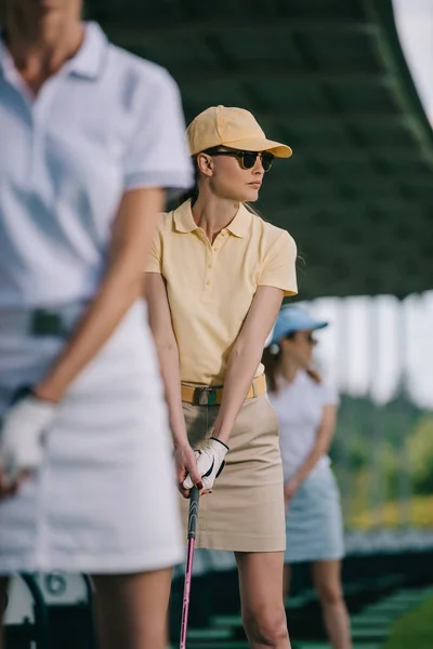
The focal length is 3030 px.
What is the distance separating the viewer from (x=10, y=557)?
16.8 ft

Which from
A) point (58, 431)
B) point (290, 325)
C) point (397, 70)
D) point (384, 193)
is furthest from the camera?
point (384, 193)

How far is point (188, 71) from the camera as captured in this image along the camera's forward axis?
36.1m

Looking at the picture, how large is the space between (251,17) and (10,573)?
26959 mm

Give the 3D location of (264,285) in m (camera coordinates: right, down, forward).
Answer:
(0.13, -0.11, 8.44)

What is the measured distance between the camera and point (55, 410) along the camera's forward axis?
5.09 metres

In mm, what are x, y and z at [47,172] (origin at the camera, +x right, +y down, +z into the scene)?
(-289, -260, 5177)

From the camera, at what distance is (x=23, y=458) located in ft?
16.4

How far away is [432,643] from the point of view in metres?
19.7

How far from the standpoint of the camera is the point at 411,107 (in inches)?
1570

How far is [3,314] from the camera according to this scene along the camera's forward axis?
5.14 m

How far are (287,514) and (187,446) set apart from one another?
793cm

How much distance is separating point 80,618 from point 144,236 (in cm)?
905

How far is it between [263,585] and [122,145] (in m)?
3.33

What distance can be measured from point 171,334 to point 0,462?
3.25 metres

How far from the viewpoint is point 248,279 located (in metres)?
8.42

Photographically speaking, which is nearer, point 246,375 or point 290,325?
point 246,375

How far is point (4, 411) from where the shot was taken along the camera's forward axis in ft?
16.9

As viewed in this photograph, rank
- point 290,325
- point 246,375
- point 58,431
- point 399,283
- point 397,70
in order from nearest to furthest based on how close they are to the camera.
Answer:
point 58,431, point 246,375, point 290,325, point 397,70, point 399,283

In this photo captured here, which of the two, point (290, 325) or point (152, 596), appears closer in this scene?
point (152, 596)

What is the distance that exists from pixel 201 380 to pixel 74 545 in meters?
3.40

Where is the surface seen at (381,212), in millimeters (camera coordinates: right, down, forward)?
(3140, -2131, 57680)

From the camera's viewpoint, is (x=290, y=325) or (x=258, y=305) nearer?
(x=258, y=305)
